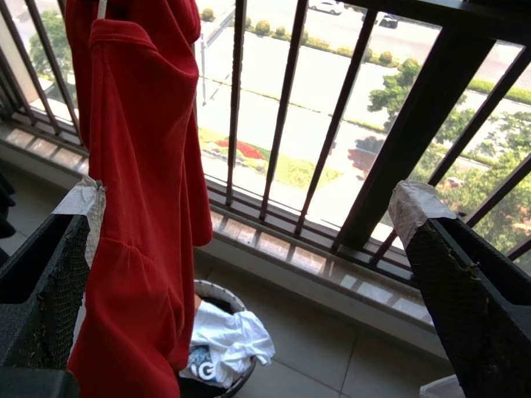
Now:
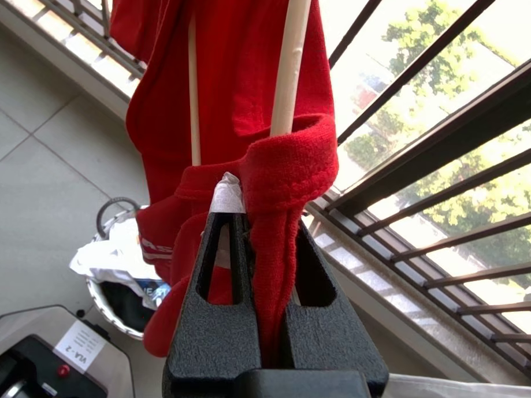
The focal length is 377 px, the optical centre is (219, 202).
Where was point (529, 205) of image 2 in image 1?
[499, 181]
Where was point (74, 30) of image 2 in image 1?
[83, 158]
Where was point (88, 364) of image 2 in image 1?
out of view
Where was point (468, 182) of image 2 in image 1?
[435, 176]
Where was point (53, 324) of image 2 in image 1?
out of view
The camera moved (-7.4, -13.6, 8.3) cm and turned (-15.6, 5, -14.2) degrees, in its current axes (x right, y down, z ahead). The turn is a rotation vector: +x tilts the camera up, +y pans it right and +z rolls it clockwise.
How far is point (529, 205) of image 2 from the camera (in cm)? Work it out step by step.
In image 1: (499, 181)
Lens distortion: too large to triangulate
Depth ≈ 77.1 cm
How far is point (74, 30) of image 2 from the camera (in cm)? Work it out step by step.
In image 1: (83, 158)
Lens distortion: small
Without the rotation = (83, 158) rotated by (15.6, -5, 14.2) degrees = (61, 3)
Parallax in y = 3 − 30 = -27 px
Pixels from centre = 3 − 202 = -199 px
Depth = (focal length × move down − pixels from centre × move ahead) / parallax = (377 × (-13.6) − (-199) × 8.3) / (-27) = (-5127.2 − (-1651.7)) / (-27) = -3475.5 / (-27) = 128.7 cm
